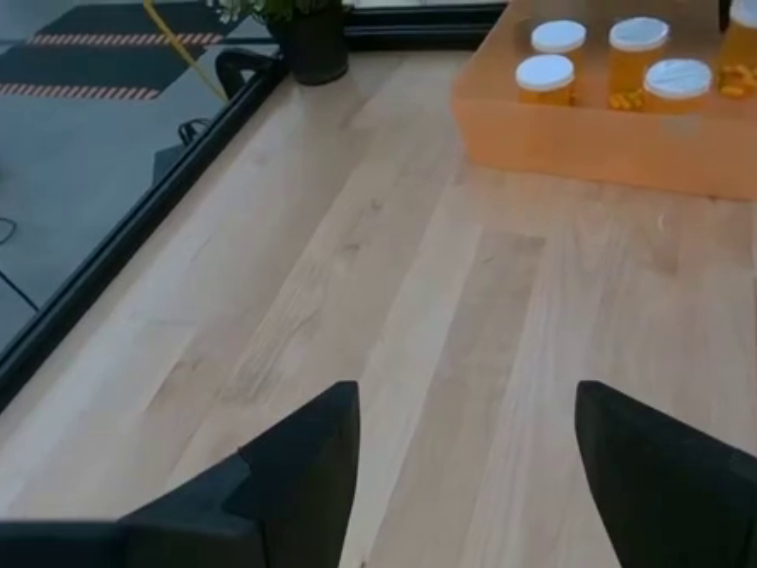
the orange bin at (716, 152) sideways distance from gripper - right: 19.5 centimetres
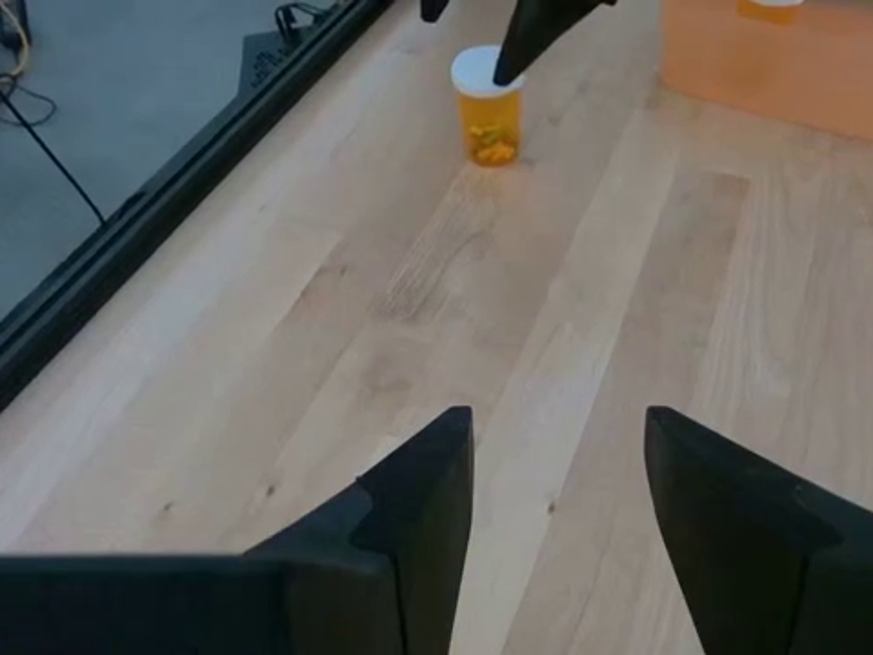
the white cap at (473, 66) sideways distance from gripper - left: 3.3 centimetres
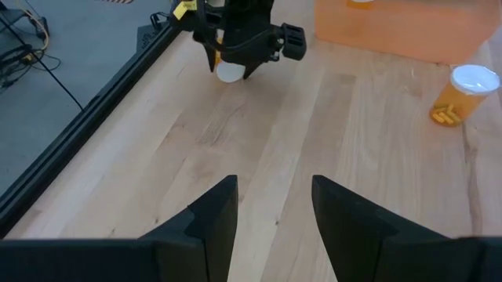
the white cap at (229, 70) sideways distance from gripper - left: 4.8 centimetres
